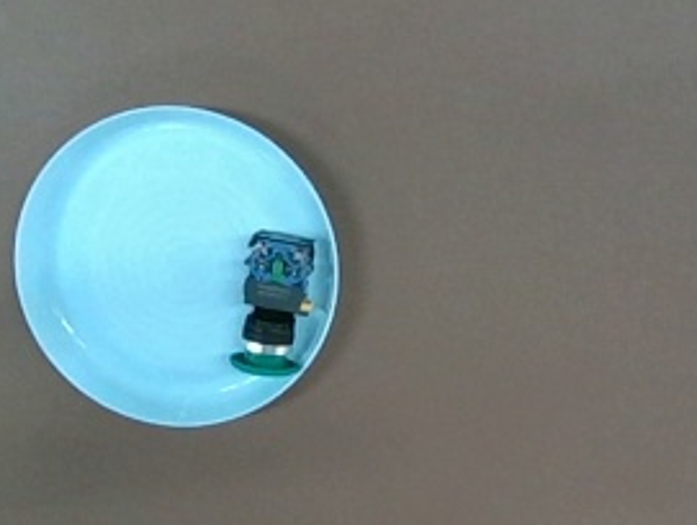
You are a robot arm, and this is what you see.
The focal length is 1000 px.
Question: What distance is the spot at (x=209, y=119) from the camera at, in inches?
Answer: 22.0

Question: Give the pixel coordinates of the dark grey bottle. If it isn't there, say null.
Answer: null

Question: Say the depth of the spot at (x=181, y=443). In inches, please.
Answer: 24.0

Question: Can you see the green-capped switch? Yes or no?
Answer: yes

